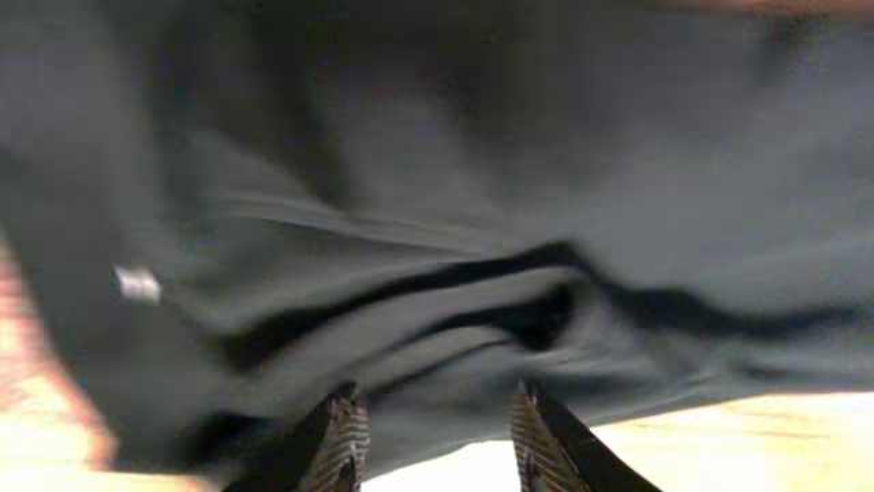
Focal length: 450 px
Lining up with the dark fabric at (444,197) — what's the left/right and up/down move for the gripper? Tell me briefly.
=> Shift 0.1 in right and 0.7 in up.
Project the fingertip-to-dark fabric at (444,197) vector onto the approach axis: how long is it? Tell me briefly.
=> Something like 3.3 in.
